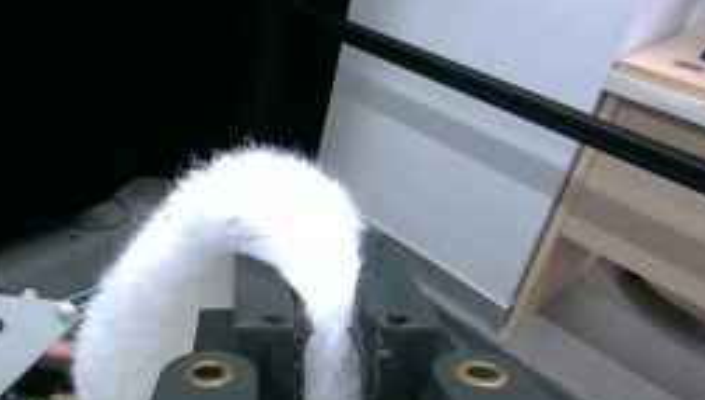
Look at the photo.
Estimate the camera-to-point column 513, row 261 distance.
1.59 m

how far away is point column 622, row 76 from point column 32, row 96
1.24 m

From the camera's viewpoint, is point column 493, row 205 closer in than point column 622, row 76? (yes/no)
no

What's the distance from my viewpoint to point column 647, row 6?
1.27 m

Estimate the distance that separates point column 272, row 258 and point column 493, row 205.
1.52 m

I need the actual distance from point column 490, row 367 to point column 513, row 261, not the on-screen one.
1.57 m

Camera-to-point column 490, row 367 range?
0.07 m

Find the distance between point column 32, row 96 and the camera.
1.30 m

